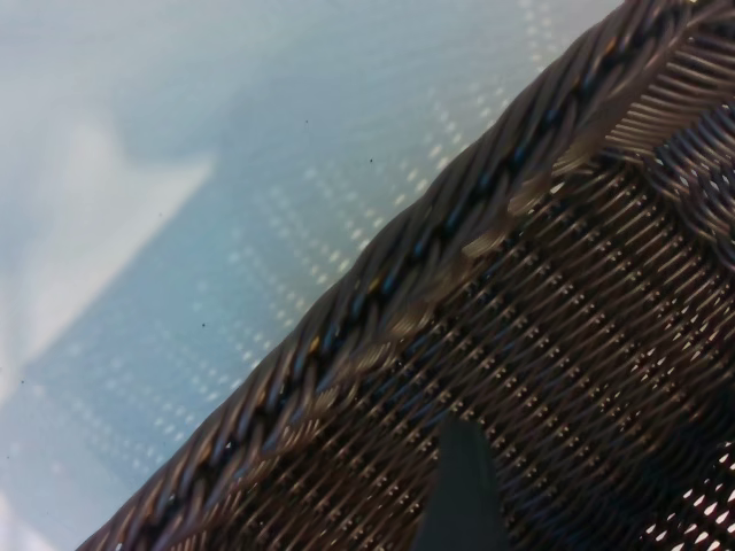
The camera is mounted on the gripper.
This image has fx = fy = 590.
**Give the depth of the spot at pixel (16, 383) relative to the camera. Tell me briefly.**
161 millimeters.

